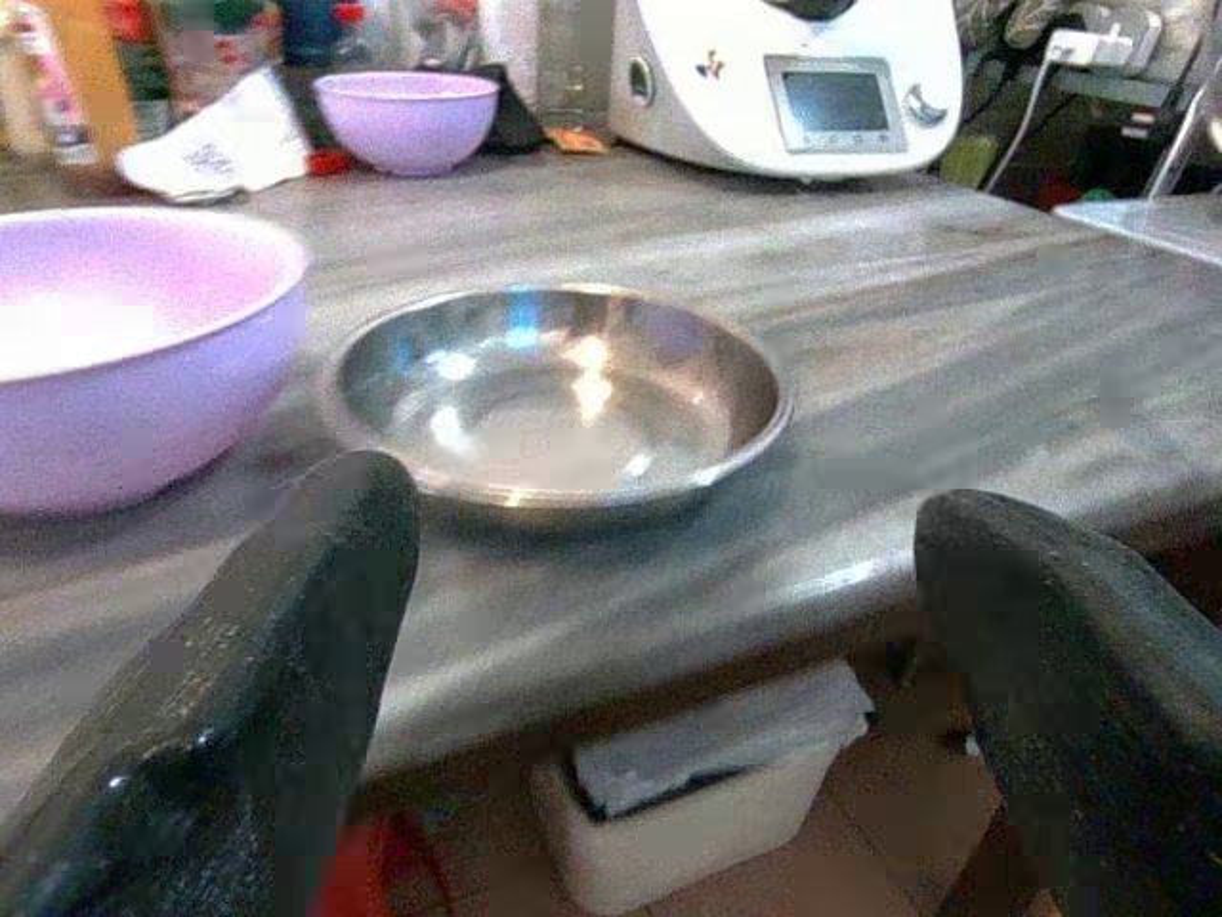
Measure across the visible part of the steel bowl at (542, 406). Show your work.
Physical size ≈ 15.2 cm
Endpoints: (323, 413), (789, 399)
Size in pixels = √((789 − 323)² + (413 − 399)²) = 466 px
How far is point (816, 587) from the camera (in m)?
0.238
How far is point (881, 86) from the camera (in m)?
0.630
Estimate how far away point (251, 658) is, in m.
0.061
